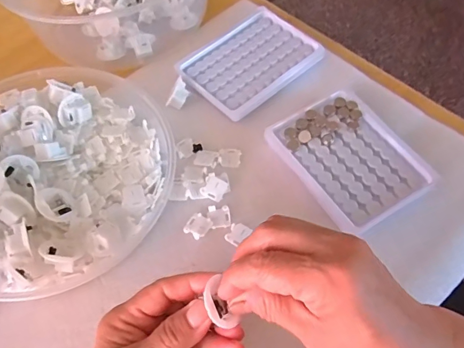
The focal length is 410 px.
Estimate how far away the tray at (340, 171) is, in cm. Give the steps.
Opposite edges: (307, 107), (395, 211)
True size ≈ 12.3 cm
Size in pixels = sqrt((395 - 307)^2 + (211 - 107)^2) = 136 px
Distance from the camera = focal length * true size / size in pixels = 410 * 12.3 / 136 = 37.1 cm
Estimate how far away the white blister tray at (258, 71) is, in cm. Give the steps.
Opposite edges: (202, 96), (294, 27)
True size ≈ 12.1 cm
Size in pixels = sqrt((294 - 202)^2 + (96 - 27)^2) = 115 px
Distance from the camera = focal length * true size / size in pixels = 410 * 12.1 / 115 = 43.1 cm
